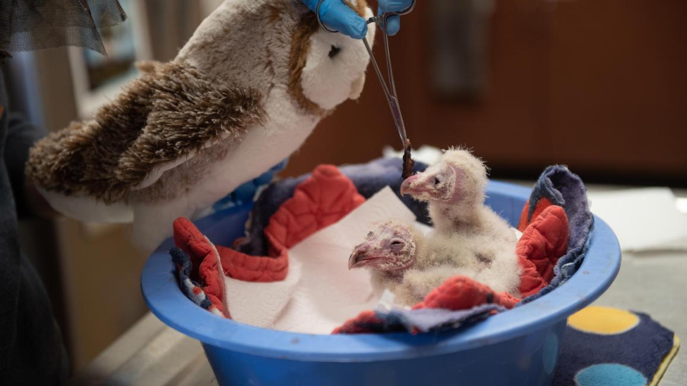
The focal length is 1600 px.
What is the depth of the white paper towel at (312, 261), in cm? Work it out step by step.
Opposite edges: (232, 319), (415, 216)
Real size ≈ 16.1 cm
Size in pixels = √((415 - 232)² + (319 - 216)²) = 210 px
Distance from the camera = focal length · real size / size in pixels = 1600 · 16.1 / 210 = 122.7 cm
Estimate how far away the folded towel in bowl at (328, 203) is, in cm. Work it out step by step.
Opposite edges: (172, 247), (586, 244)
Real size ≈ 29.2 cm
Size in pixels = √((586 - 172)² + (247 - 244)²) = 414 px
Distance from the camera = focal length · real size / size in pixels = 1600 · 29.2 / 414 = 112.9 cm
